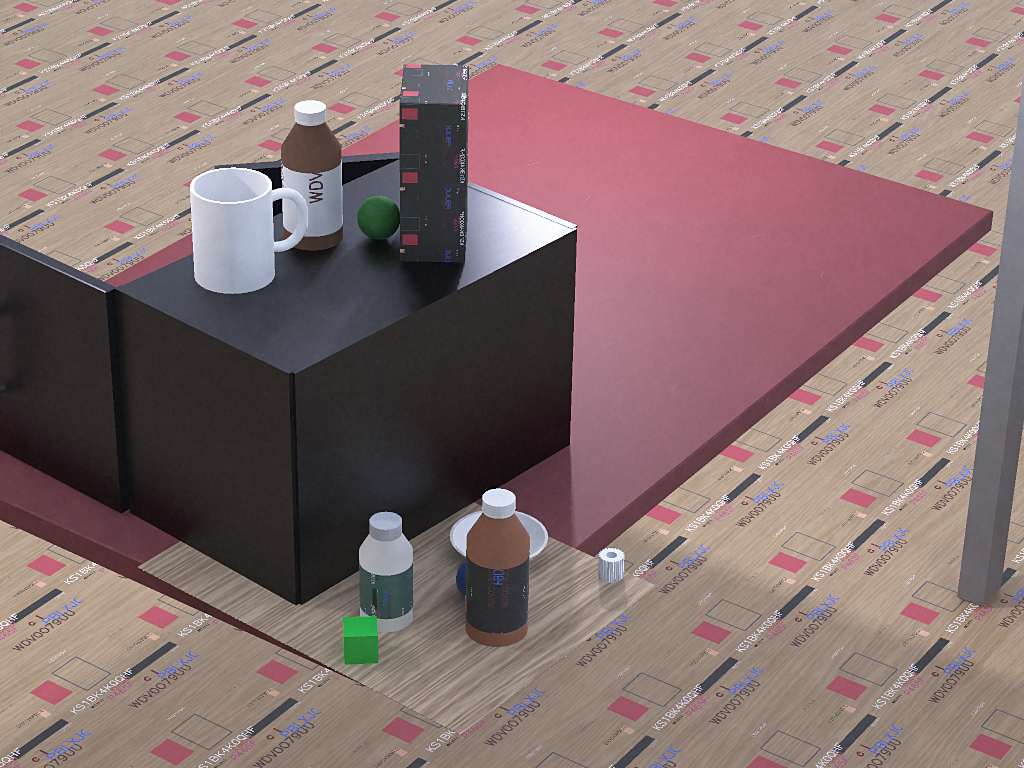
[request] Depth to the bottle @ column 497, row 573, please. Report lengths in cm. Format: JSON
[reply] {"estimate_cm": 235}
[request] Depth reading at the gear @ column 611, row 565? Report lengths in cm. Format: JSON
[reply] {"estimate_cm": 248}
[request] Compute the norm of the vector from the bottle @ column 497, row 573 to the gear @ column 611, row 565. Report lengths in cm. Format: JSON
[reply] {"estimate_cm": 16}
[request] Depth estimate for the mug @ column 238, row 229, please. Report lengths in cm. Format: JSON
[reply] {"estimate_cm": 241}
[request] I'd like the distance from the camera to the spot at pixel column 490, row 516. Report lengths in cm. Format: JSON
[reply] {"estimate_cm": 234}
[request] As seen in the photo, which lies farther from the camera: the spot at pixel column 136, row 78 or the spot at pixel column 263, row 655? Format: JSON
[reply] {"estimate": "spot at pixel column 136, row 78"}
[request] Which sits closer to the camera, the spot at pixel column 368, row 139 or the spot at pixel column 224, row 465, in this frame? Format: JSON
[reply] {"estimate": "spot at pixel column 224, row 465"}
